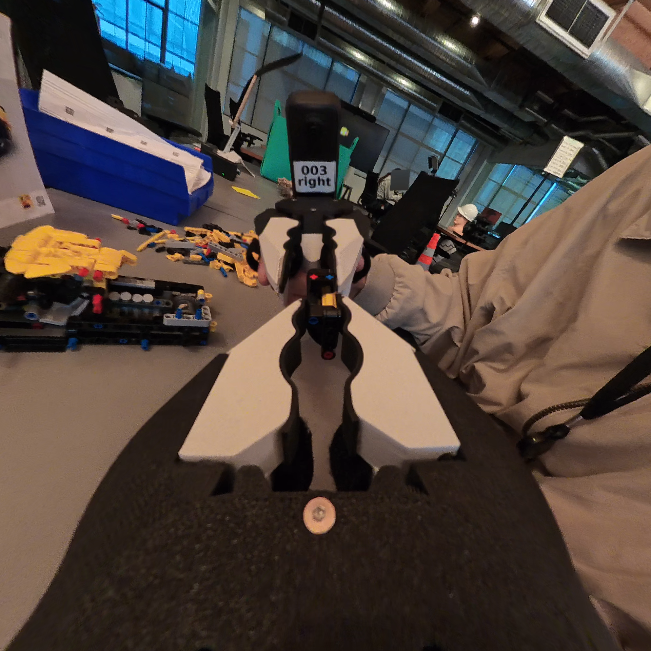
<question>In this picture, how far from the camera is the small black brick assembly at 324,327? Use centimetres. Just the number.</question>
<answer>12.5</answer>
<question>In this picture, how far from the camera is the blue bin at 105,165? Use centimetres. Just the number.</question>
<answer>41.5</answer>
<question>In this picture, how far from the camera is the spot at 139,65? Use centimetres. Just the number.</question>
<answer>455.5</answer>
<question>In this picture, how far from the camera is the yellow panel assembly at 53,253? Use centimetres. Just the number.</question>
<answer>20.4</answer>
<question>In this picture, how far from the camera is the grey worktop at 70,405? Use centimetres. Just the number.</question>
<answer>18.5</answer>
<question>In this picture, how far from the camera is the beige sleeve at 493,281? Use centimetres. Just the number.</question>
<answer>37.3</answer>
